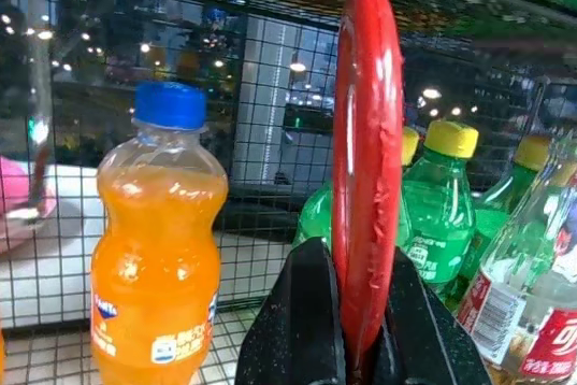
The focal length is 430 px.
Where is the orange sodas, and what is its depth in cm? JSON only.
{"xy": [158, 242], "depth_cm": 20.7}
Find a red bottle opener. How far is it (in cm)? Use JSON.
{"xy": [365, 167], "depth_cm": 5.7}
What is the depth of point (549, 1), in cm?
18.4
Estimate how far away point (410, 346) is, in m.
0.062
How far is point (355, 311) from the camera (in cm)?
6.3
